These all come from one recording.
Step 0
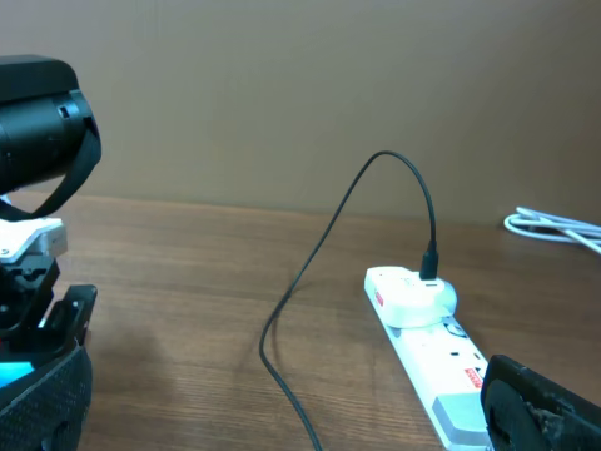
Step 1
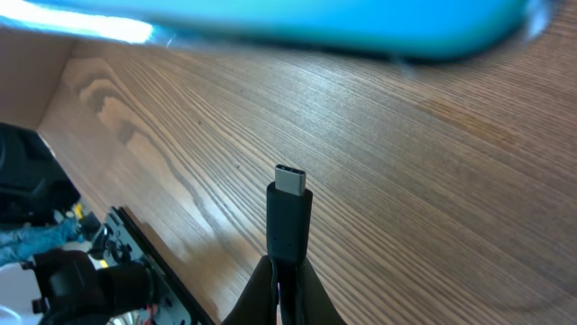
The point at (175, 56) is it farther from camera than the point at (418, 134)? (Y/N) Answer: Y.
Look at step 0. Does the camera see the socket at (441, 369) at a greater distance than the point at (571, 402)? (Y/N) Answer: Y.
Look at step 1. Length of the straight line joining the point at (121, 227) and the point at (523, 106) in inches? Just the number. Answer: 20.9
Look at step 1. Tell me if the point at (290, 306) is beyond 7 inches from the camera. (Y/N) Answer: N.
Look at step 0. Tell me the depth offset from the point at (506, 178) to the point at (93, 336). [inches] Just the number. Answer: -11.0
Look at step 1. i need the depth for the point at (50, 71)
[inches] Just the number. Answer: 26.6
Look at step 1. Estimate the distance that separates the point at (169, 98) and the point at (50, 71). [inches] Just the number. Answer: 16.7
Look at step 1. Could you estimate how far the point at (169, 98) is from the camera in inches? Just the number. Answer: 18.8
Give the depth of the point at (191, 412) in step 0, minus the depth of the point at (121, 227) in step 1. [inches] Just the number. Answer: -6.2
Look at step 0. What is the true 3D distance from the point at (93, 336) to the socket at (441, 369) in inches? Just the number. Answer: 11.7
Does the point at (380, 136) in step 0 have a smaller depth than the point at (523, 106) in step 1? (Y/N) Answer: N.
